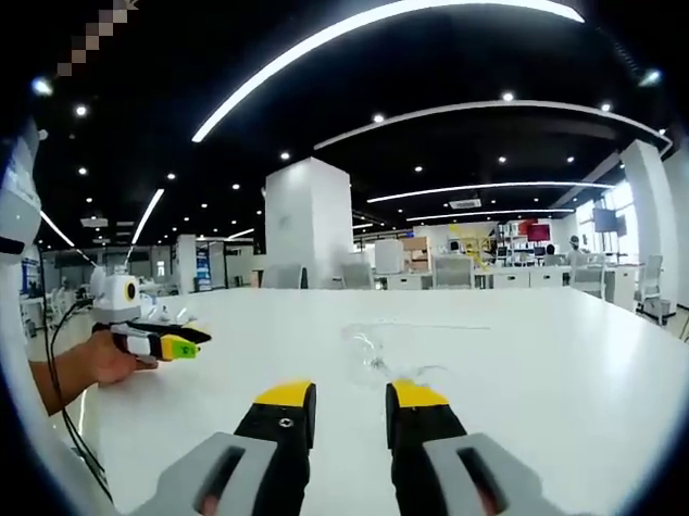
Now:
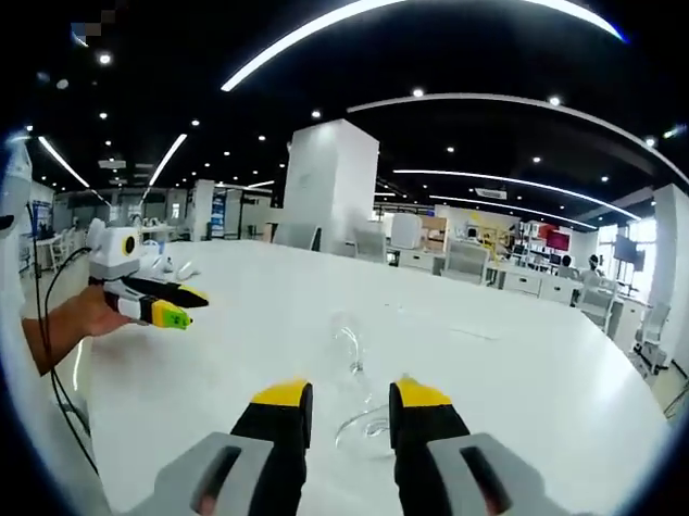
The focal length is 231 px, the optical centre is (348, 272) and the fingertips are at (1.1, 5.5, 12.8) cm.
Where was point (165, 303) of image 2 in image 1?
[173, 337]
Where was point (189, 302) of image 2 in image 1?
[194, 338]
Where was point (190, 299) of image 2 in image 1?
[194, 335]
